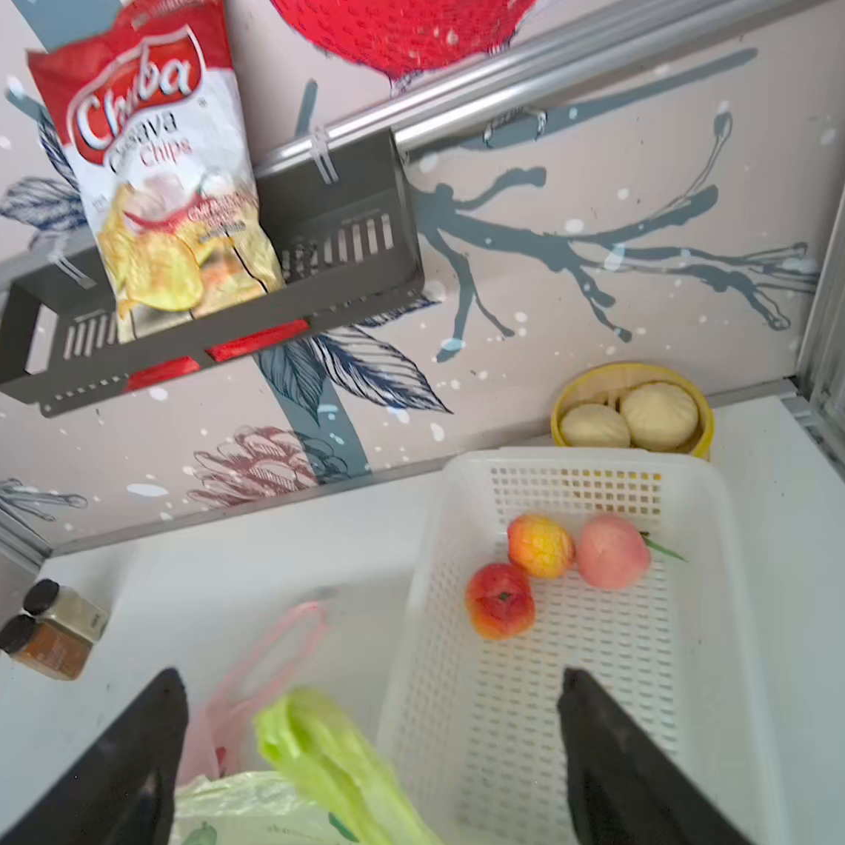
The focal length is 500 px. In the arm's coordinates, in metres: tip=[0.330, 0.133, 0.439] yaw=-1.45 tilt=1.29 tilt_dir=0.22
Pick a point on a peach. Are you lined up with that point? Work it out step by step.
Peach: pixel (540, 542)
Spot straight below the gripper: below the image
Gap right in the image ≈ 0.057 m
Gap up in the image ≈ 0.244 m
Image right, in the arm's axes = (cos(yaw), sin(yaw)) = (cos(-1.45), sin(-1.45)) = (0.121, -0.993)
Image up, in the arm's axes = (-sin(yaw), cos(yaw)) = (0.993, 0.121)
Move = gap right · image right + gap up · image up = 0.057 · (0.121, -0.993) + 0.244 · (0.993, 0.121) = (0.249, -0.027) m
Target = tip + move = (0.330, 0.133) + (0.249, -0.027) = (0.579, 0.106) m
Distance to move = √(0.249² + (-0.027)²) = 0.250 m
Lined up (within 0.02 m)? 0.250 ≥ 0.02, so no
